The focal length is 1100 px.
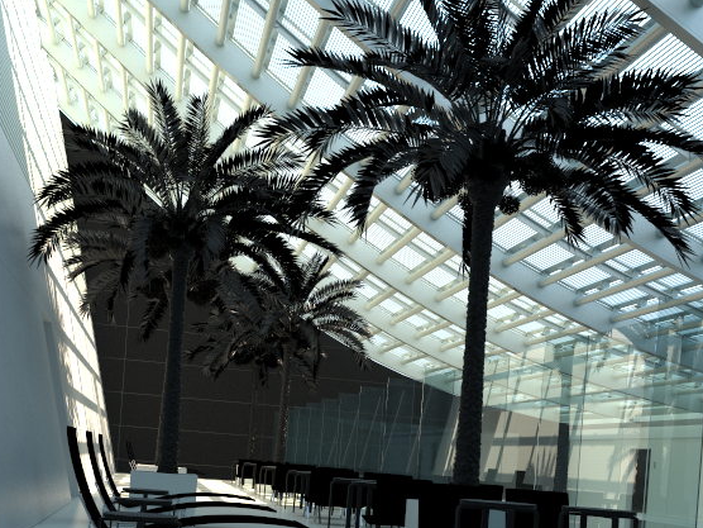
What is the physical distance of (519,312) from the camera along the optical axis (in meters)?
28.3

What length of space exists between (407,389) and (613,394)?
368 inches

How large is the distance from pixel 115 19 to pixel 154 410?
52.7ft

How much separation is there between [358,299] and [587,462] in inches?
989

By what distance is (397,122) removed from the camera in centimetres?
1287

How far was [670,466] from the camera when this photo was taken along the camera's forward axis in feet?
30.3

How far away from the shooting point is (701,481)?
9246mm

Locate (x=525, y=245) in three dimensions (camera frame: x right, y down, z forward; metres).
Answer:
(3.69, -0.40, 23.66)

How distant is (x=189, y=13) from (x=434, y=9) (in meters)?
13.2

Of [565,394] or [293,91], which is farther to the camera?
[293,91]

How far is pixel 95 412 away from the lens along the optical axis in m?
32.6

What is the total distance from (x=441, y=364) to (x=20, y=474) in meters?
28.6

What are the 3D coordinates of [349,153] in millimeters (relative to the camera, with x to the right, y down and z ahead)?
(-7, -1262, 13527)

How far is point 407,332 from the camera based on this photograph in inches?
1455

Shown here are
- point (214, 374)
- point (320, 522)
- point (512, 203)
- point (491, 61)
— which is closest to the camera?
point (491, 61)

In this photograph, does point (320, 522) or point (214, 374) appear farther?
point (214, 374)

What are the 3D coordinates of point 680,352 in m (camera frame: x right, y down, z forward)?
(2.86, 0.74, 9.43)

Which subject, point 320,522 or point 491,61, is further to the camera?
point 320,522

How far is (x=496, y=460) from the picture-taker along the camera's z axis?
583 inches

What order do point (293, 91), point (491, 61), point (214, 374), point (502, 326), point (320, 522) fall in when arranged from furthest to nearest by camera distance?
1. point (214, 374)
2. point (502, 326)
3. point (293, 91)
4. point (320, 522)
5. point (491, 61)

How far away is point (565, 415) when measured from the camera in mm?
12116

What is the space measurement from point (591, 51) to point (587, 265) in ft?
33.6

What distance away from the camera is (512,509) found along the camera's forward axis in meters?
9.23
